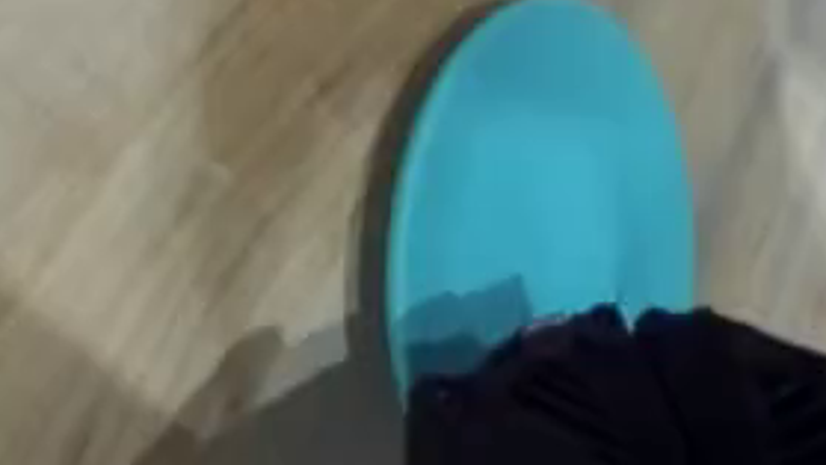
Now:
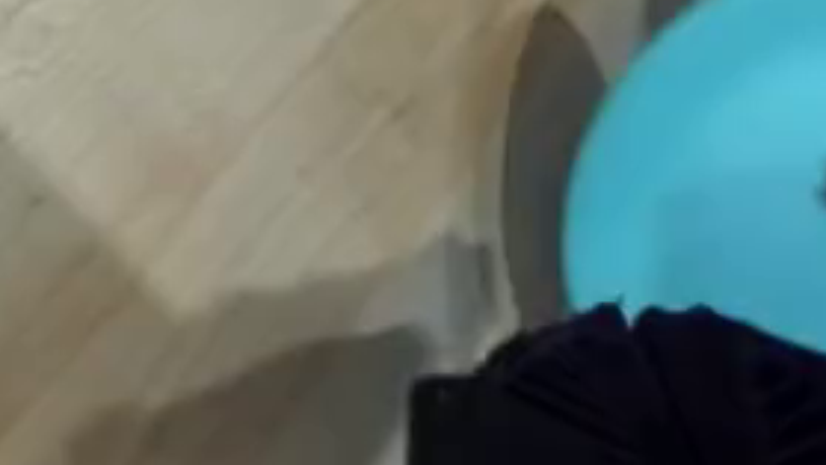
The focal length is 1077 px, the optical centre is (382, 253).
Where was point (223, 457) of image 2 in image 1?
out of view
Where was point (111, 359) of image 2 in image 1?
[11, 361]
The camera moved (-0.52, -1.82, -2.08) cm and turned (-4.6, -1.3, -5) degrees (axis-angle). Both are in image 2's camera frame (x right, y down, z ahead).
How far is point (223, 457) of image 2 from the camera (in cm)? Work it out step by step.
In image 1: out of view, so can't triangulate
Estimated depth ≈ 19.1 cm
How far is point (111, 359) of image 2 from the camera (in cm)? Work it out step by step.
In image 1: (11, 361)
Lens distortion: small
With the camera's turn undone = (11, 361) rotated by (4.6, 1.3, 5) degrees = (35, 243)
Disparity in y = 243 - 359 = -116 px
Pixels from centre = 243 - 253 = -10 px
Depth = (focal length × move down - pixels from centre × move ahead) / disparity = (1077 × (-1.82) - (-10) × (-2.08)) / (-116) = (-1960.14 - 20.8) / (-116) = -1980.94 / (-116) = 17.1 cm
